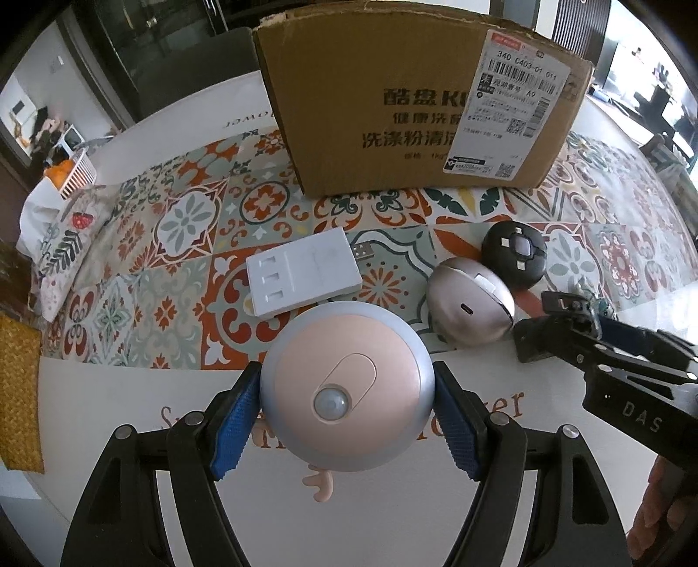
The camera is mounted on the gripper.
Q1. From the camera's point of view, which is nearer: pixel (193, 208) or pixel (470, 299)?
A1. Pixel (470, 299).

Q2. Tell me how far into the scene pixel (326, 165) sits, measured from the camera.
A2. 0.18 metres.

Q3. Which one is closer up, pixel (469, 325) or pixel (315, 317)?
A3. Pixel (315, 317).

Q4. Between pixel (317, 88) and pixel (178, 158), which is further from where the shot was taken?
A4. Pixel (178, 158).

